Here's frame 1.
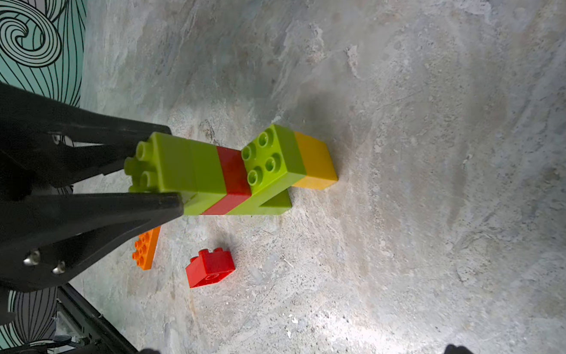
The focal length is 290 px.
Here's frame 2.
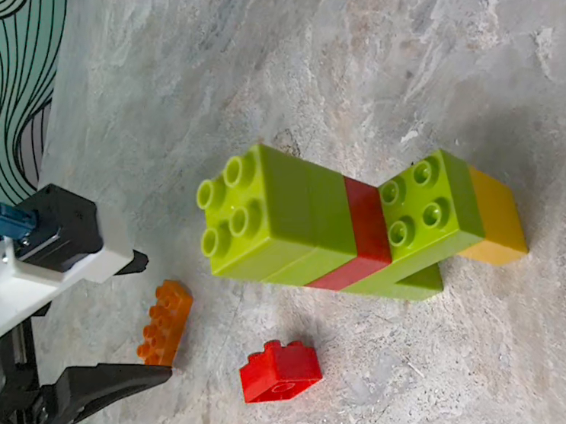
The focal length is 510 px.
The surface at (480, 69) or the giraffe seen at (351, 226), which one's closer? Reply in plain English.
Between the giraffe seen at (351, 226) and the surface at (480, 69), the one that comes first in depth is the giraffe seen at (351, 226).

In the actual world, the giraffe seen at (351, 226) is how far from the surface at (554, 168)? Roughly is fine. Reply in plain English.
A straight line from the giraffe seen at (351, 226) to the surface at (554, 168) would be 94 millimeters long.

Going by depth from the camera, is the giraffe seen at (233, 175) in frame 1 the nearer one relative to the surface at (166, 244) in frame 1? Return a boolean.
true

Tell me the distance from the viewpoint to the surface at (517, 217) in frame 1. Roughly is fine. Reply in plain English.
From where the picture was taken, the surface at (517, 217) in frame 1 is about 140 millimeters away.

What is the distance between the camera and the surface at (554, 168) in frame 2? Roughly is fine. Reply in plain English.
Looking through the camera, the surface at (554, 168) in frame 2 is about 202 millimeters away.

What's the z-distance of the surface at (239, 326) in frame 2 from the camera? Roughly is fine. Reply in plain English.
Relative to the camera, the surface at (239, 326) in frame 2 sits at a depth of 352 millimeters.

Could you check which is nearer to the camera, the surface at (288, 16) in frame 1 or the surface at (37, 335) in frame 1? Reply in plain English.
Of the surface at (37, 335) in frame 1 and the surface at (288, 16) in frame 1, the one nearer the lens is the surface at (288, 16) in frame 1.

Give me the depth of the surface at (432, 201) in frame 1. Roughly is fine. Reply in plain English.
The z-distance from the camera to the surface at (432, 201) in frame 1 is 166 millimeters.

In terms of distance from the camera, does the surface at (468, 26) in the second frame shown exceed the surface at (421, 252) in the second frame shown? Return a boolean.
true

